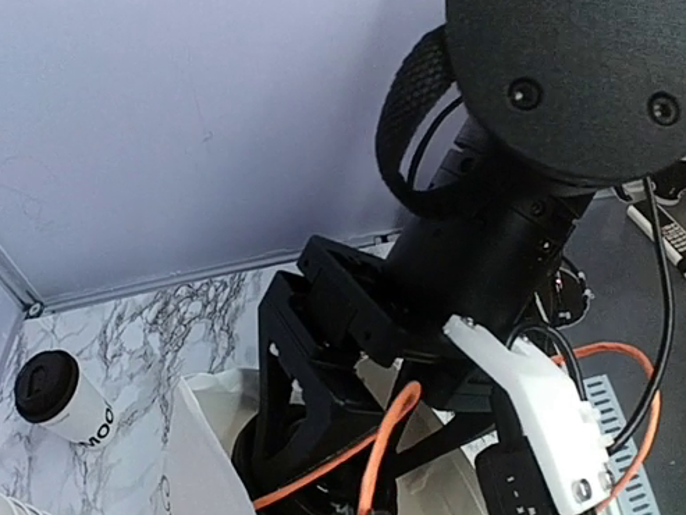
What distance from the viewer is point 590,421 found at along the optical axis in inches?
5.12

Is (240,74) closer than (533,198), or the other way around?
(533,198)

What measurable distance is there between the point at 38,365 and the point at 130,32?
0.39m

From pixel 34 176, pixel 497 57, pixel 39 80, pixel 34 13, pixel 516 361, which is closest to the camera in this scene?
pixel 497 57

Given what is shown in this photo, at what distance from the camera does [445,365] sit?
0.16 m

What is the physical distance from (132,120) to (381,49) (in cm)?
32.4

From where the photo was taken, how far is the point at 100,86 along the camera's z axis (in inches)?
20.23

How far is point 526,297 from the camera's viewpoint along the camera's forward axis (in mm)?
160

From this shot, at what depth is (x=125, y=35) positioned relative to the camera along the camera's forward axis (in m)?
0.47

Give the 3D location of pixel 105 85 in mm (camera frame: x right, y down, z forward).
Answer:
(-297, -218, 513)

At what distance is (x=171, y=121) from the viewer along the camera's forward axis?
561mm

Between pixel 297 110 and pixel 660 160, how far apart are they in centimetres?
53.8

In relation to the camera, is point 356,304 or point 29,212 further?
point 29,212

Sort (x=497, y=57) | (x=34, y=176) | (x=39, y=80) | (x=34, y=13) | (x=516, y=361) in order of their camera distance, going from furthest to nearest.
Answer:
(x=34, y=176)
(x=39, y=80)
(x=34, y=13)
(x=516, y=361)
(x=497, y=57)

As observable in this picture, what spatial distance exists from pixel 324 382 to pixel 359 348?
0.74 inches

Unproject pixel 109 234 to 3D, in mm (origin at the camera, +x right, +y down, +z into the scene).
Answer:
(-362, -39, 668)

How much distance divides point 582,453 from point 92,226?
71.2cm

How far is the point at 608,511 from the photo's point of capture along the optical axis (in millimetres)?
340

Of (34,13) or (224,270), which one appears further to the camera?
(224,270)

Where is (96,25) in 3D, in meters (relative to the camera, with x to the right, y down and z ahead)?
(-0.291, -0.277, 0.460)

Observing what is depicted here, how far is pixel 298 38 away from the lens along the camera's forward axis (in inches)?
19.90

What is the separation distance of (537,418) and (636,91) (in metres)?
0.09

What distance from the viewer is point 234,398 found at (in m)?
0.20
